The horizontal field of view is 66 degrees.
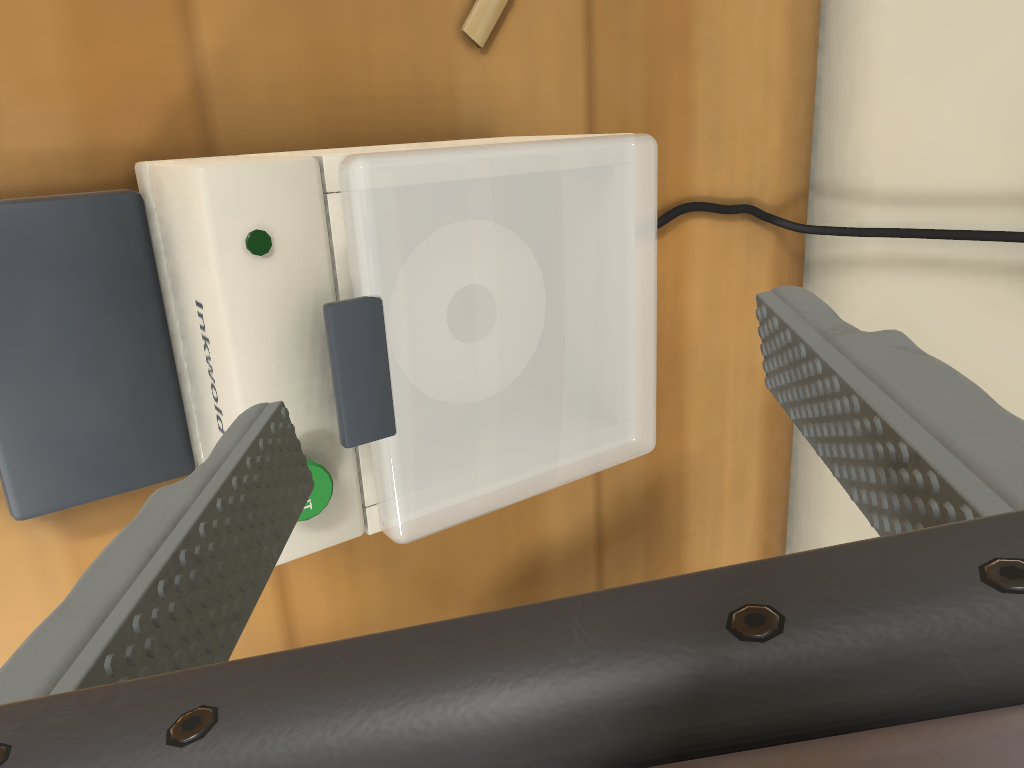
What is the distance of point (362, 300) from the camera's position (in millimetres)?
257

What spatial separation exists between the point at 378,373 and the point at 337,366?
0.049ft

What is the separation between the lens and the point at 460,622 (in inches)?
2.96

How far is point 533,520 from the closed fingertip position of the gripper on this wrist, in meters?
0.312

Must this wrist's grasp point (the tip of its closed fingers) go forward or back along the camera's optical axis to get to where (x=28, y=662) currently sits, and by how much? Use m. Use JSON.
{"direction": "back", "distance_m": 0.079}

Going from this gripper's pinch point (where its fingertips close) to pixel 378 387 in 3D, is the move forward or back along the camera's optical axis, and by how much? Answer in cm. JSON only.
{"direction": "forward", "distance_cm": 8.2}

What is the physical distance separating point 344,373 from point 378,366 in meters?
0.012

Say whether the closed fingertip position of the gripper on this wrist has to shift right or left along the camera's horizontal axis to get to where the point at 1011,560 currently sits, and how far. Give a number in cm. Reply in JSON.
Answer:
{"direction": "right", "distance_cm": 3.8}

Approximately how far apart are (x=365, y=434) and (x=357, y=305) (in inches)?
1.75

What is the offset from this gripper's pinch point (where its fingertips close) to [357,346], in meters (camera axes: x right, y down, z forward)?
(-0.054, -0.015, 0.074)

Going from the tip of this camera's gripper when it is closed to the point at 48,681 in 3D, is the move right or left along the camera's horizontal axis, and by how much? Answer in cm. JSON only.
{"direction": "left", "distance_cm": 6.2}

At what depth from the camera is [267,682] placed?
74 mm

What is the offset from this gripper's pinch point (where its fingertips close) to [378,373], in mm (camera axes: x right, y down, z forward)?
(-48, -6, 81)

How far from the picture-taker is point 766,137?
530 millimetres

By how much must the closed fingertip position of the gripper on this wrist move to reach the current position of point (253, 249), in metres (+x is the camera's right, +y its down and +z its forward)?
(-0.085, -0.045, 0.064)

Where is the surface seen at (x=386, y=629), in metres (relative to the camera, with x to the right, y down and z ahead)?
(-0.070, 0.137, 0.441)

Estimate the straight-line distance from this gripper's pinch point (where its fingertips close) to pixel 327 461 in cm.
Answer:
12.3

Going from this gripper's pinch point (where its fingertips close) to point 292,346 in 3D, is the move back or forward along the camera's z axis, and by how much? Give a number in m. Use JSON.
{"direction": "forward", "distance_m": 0.081}

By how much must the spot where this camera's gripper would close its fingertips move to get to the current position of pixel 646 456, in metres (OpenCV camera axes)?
(0.088, 0.047, 0.348)

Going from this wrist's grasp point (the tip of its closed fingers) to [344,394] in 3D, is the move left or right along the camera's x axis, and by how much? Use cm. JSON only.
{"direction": "left", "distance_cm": 5.8}
